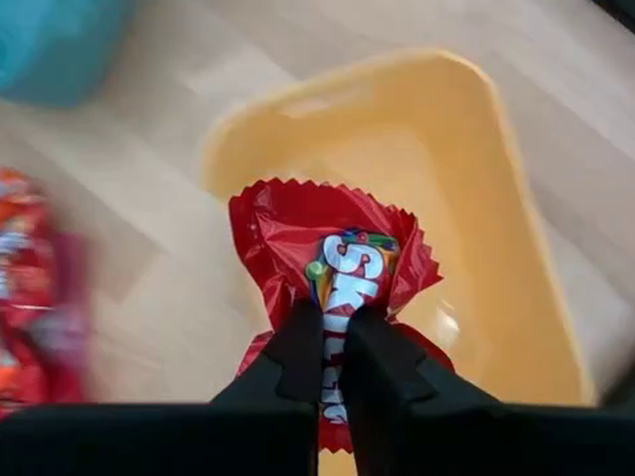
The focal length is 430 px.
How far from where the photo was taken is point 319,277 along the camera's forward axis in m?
0.098

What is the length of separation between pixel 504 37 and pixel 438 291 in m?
0.169

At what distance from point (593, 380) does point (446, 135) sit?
18.8 cm

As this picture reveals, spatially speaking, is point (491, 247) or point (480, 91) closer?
point (480, 91)

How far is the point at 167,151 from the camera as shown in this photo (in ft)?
0.903

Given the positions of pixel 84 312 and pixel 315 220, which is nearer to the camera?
pixel 315 220

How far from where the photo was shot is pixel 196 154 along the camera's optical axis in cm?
27.6

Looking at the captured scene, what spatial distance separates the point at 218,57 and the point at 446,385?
267 mm

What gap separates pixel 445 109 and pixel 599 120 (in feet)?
0.417

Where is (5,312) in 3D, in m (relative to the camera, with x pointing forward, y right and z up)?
(0.249, -0.191, -0.046)

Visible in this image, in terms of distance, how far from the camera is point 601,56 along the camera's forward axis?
28.6 cm

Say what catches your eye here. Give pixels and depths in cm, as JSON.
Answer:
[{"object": "yellow plastic bowl", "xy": [527, 265], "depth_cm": 21.8}]

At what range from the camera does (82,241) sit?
273 millimetres

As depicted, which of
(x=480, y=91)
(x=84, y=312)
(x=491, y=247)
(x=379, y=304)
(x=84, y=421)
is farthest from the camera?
(x=84, y=312)

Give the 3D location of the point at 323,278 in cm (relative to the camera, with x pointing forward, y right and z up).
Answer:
(9.8, 0.1, -0.9)

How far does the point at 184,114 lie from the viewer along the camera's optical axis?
0.276 meters

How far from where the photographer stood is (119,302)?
0.899 feet

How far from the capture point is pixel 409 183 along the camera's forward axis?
0.278 m
